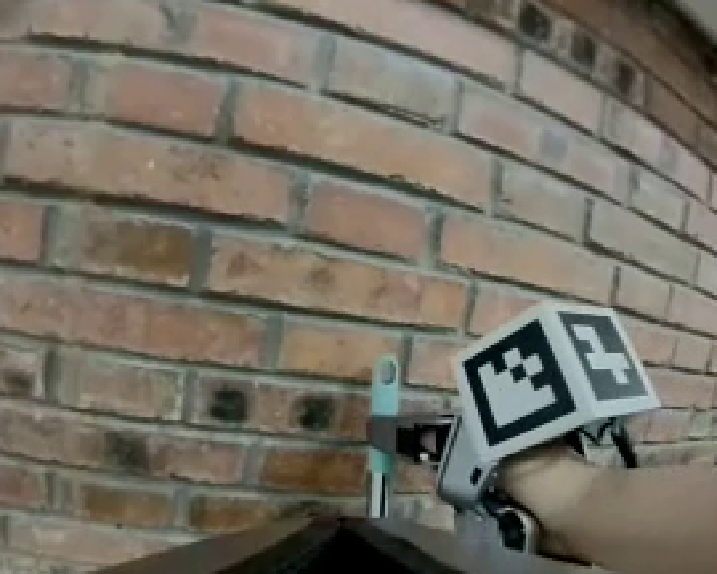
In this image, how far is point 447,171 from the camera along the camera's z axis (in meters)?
0.345

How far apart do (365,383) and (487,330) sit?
0.428ft

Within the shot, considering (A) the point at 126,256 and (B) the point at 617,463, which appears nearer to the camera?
(A) the point at 126,256

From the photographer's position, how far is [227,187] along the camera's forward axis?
11.57 inches

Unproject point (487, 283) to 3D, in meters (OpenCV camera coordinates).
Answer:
(0.121, -0.005, 0.372)

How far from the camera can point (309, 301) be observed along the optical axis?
325mm

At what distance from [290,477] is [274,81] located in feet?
1.117

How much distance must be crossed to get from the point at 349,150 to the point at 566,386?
23.6cm

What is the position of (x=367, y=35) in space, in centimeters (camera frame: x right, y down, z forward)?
(1.0, -20.8, 30.8)

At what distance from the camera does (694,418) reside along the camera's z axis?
0.529 metres

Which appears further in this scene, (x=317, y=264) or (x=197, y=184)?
(x=317, y=264)

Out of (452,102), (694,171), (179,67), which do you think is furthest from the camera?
(694,171)

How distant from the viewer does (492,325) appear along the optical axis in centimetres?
38.0

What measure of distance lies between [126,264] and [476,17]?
370 millimetres

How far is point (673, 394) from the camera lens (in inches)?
19.51

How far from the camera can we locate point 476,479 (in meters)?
0.198

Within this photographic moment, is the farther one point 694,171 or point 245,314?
point 694,171

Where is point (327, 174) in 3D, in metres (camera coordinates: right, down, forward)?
(-0.024, -0.090, 0.315)

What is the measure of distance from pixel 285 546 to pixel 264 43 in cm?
32.9

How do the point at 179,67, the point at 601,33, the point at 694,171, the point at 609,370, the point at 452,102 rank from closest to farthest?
the point at 609,370 → the point at 179,67 → the point at 452,102 → the point at 601,33 → the point at 694,171

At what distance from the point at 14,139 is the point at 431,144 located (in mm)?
336

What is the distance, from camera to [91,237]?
0.880ft

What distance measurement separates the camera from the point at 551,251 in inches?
15.31
